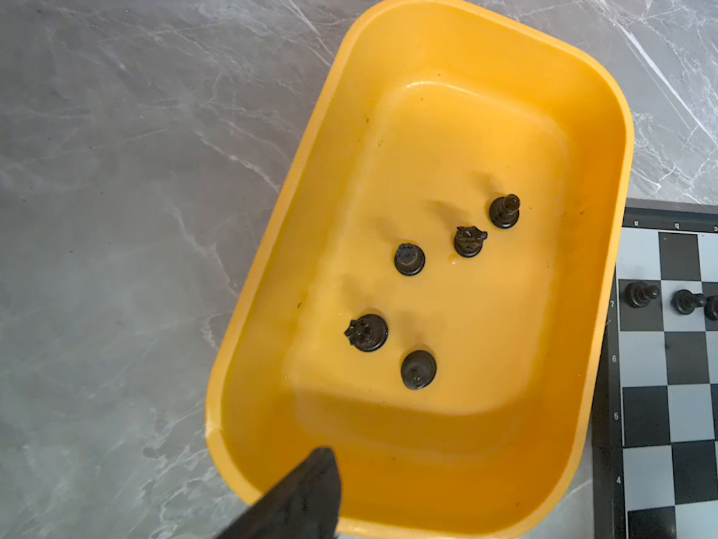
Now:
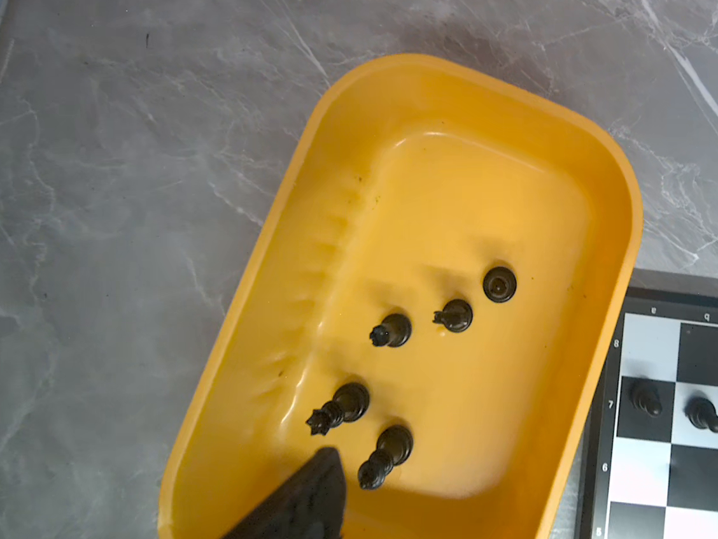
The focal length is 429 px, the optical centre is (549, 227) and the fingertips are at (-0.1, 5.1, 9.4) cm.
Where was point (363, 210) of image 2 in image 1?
[366, 154]
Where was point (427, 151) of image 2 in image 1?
[424, 100]
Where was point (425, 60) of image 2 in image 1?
out of view
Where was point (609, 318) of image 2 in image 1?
[615, 226]
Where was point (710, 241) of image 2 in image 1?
[667, 173]
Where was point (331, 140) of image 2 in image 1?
[358, 70]
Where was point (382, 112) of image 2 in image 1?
[395, 53]
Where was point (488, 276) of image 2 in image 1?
[493, 206]
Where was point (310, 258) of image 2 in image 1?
[332, 190]
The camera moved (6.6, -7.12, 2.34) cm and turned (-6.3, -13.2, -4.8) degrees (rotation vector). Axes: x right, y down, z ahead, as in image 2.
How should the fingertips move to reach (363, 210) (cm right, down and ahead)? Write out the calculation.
Match in image 1: (366, 154)
Lens distortion: small
Corrected for the turn = (366, 154) rotated by (6.3, 13.2, 4.8) degrees = (479, 100)
Shift in x = 479 - 363 = 116 px
Pixels from centre = 479 - 549 = -70 px
Depth = (focal length * move right - pixels from centre * move ahead) / shift = (429 * 6.6 - (-70) * 2.34) / 116 = (2831.4 - (-163.8)) / 116 = 2995.2 / 116 = 25.8 cm
Right of the camera = (x - centre x) * depth / focal length = (363 - 549) * 25.8 / 429 = -11.2 cm
Down from the camera = (y - centre y) * depth / focal length = (210 - 227) * 25.8 / 429 = -1.0 cm
From the fingertips = (right, down, depth) - fingertips = (-11.2, -1.0, 25.8) - (-0.1, 5.1, 9.4) = (-11.1, -6.1, 16.4) cm
Between the fingers? no
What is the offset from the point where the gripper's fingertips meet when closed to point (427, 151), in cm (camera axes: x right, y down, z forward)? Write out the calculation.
Match in image 1: (424, 100)
Lens distortion: small
Corrected for the turn = (424, 100) rotated by (6.3, 13.2, 4.8) degrees = (536, 46)
Shift in x = 536 - 427 = 109 px
Pixels from centre = 536 - 549 = -13 px
Depth = (focal length * move right - pixels from centre * move ahead) / shift = (429 * 6.6 - (-13) * 2.34) / 109 = (2831.4 - (-30.42)) / 109 = 2861.82 / 109 = 26.3 cm
Right of the camera ≈ -7.4 cm
Down from the camera ≈ -4.3 cm
From the fingertips = (right, down, depth) - fingertips = (-7.4, -4.3, 26.3) - (-0.1, 5.1, 9.4) = (-7.3, -9.4, 16.9) cm
Between the fingers? no
